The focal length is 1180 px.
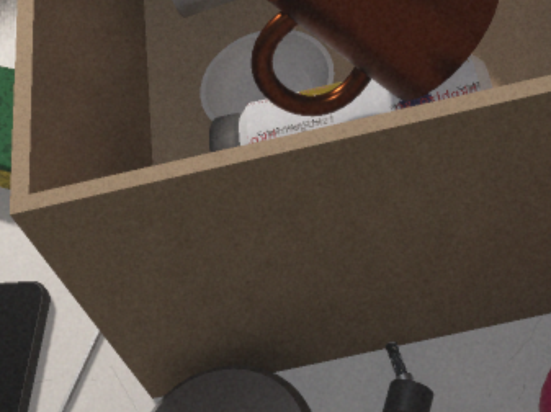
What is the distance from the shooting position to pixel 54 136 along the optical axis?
1.638 ft

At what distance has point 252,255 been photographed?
1.610ft

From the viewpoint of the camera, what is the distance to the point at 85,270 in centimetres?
48.6

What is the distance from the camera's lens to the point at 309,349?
563mm

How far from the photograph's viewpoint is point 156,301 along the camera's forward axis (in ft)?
1.681

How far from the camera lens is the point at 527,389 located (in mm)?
543

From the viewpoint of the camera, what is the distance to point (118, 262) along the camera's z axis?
484 millimetres
